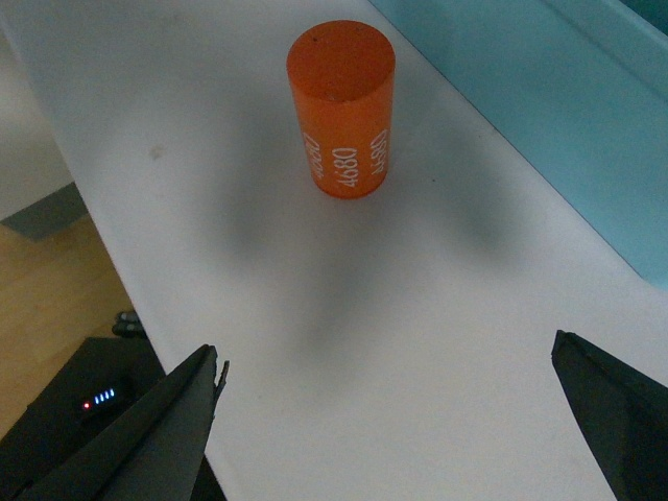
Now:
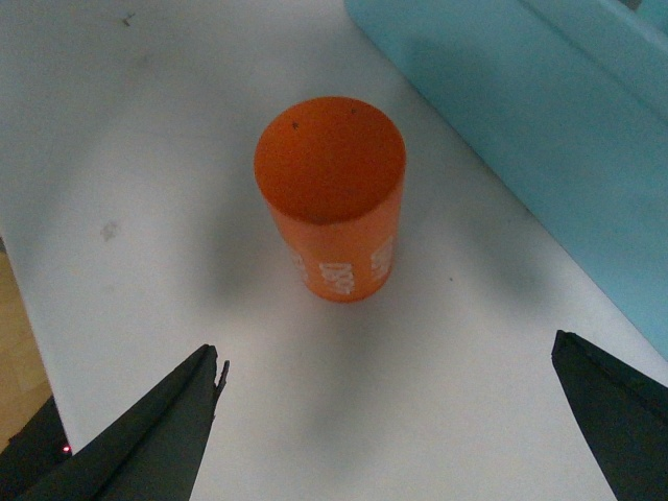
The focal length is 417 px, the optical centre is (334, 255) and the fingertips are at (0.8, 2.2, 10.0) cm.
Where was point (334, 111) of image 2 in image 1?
[343, 29]
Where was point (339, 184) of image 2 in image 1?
[346, 74]
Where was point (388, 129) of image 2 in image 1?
[382, 41]
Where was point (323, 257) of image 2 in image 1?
[334, 140]
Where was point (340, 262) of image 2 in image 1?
[348, 147]
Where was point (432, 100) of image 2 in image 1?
[415, 43]
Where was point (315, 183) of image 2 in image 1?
[330, 76]
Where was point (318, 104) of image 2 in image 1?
[332, 25]
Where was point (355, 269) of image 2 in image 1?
[359, 156]
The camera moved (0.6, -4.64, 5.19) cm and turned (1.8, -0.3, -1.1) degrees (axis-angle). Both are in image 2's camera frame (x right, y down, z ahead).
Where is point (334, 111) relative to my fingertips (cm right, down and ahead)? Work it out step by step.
In image 1: (343, 29)
Lens distortion: small
Without the rotation = (343, 29) rotated by (-1.8, 0.3, 1.1) degrees = (349, 46)
Disparity in y = 46 - 111 = -65 px
Pixels from centre = 46 - 255 = -209 px
Depth = (focal length * move down - pixels from centre * move ahead) / disparity = (417 * (-4.64) - (-209) * 5.19) / (-65) = (-1934.88 - (-1084.71)) / (-65) = -850.17 / (-65) = 13.1 cm
Right of the camera = (x - centre x) * depth / focal length = (334 - 334) * 13.1 / 417 = 0.0 cm
Down from the camera = (y - centre y) * depth / focal length = (111 - 255) * 13.1 / 417 = -4.5 cm
Offset = (right, down, depth) - fingertips = (0.0, -4.5, 13.1) - (0.8, 2.2, 10.0) = (-0.8, -6.7, 3.1) cm
Would the fingertips close on that exact spot? no
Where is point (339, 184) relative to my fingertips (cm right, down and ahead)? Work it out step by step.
In image 1: (346, 74)
Lens distortion: small
Without the rotation = (346, 74) rotated by (-1.8, 0.3, 1.1) degrees = (351, 90)
Disparity in y = 90 - 184 = -94 px
Pixels from centre = 90 - 255 = -165 px
Depth = (focal length * move down - pixels from centre * move ahead) / disparity = (417 * (-4.64) - (-165) * 5.19) / (-94) = (-1934.88 - (-856.35)) / (-94) = -1078.53 / (-94) = 11.5 cm
Right of the camera = (x - centre x) * depth / focal length = (339 - 334) * 11.5 / 417 = 0.1 cm
Down from the camera = (y - centre y) * depth / focal length = (184 - 255) * 11.5 / 417 = -2.0 cm
Offset = (right, down, depth) - fingertips = (0.1, -2.0, 11.5) - (0.8, 2.2, 10.0) = (-0.7, -4.2, 1.5) cm
Would the fingertips close on that exact spot? no
